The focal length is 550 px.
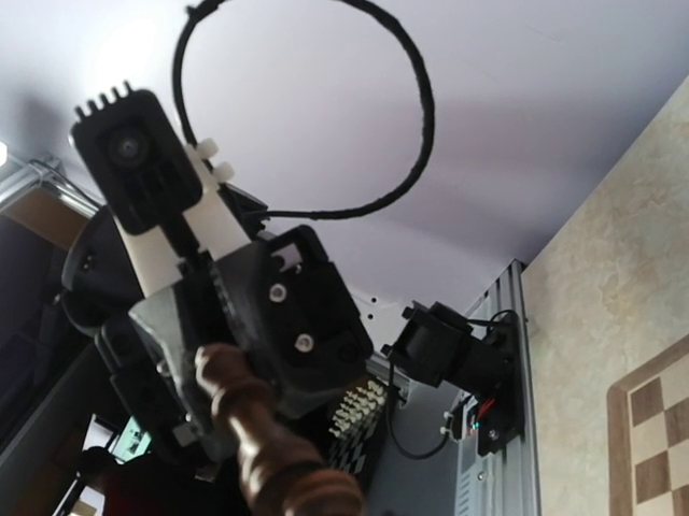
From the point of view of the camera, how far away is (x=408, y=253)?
86.7cm

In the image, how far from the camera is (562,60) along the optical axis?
0.62 meters

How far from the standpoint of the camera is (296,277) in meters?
0.22

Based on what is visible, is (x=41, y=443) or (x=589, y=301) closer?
(x=589, y=301)

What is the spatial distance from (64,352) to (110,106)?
11.033 ft

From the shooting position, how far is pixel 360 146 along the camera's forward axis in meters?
0.77

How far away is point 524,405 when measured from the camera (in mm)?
567

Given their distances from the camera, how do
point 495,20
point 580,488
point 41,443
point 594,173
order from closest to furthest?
point 580,488 < point 495,20 < point 594,173 < point 41,443

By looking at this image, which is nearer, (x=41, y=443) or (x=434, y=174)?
(x=434, y=174)

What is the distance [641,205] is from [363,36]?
389mm

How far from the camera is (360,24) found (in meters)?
0.66

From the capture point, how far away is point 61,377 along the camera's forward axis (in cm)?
296.8

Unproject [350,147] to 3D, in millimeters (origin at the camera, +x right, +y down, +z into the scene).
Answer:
(15, -158, 777)

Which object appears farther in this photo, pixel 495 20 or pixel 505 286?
pixel 505 286

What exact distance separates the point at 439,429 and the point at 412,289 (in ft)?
0.84

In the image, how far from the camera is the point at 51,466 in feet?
9.21

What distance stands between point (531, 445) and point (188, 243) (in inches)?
17.47

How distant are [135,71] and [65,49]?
137mm

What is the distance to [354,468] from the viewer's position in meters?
0.97

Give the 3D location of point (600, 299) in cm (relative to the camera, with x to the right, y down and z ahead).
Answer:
(26.8, 4.2, 53.3)

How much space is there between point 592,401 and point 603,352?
50mm

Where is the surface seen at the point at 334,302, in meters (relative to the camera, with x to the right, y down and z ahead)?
(-0.002, 0.018, 0.224)

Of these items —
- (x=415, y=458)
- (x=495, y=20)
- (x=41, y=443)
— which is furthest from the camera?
(x=41, y=443)
